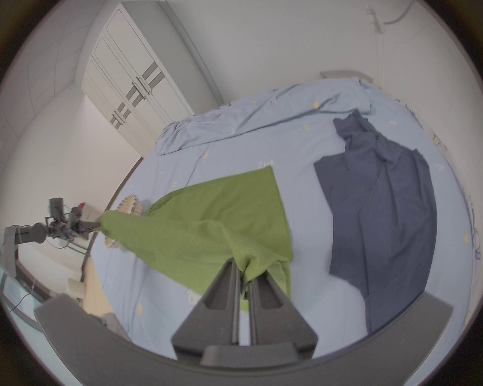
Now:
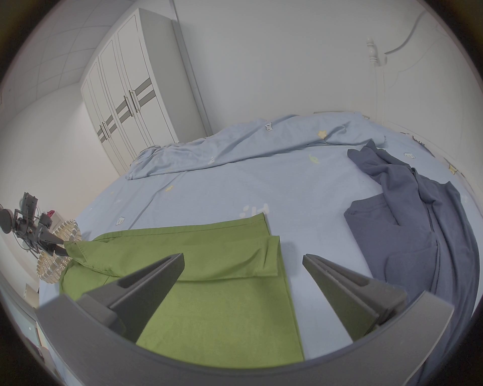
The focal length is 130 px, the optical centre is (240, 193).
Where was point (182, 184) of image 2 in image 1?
[215, 152]
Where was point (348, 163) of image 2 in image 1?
[330, 129]
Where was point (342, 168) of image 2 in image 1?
[324, 134]
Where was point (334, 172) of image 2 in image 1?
[318, 136]
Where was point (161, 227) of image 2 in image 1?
[210, 179]
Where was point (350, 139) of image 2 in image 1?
[338, 108]
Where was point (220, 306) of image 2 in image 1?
[251, 206]
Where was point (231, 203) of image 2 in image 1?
[251, 160]
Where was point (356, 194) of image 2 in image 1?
[327, 152]
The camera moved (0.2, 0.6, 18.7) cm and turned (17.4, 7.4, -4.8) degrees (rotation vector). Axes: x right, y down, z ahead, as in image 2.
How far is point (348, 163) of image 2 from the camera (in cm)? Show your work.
In image 1: (330, 129)
Lens distortion: too large to triangulate
Depth ≈ 26.9 cm
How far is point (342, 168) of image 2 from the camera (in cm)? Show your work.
In image 1: (324, 134)
Lens distortion: too large to triangulate
Depth ≈ 25.8 cm
